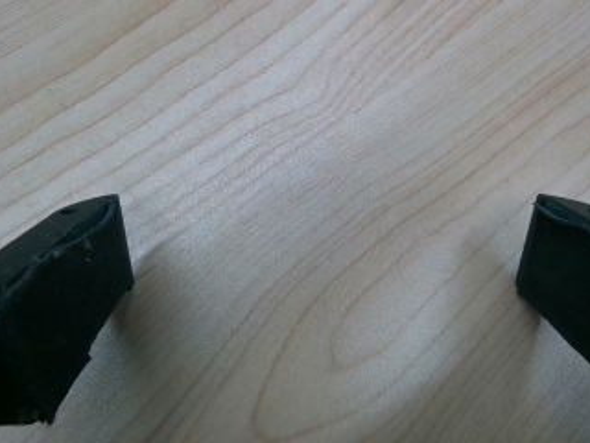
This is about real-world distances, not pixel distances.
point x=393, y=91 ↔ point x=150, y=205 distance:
3.0 inches
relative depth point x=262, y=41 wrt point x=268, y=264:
1.1 inches
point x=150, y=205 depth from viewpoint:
4.0 inches
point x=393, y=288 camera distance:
3.7 inches
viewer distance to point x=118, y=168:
4.2 inches
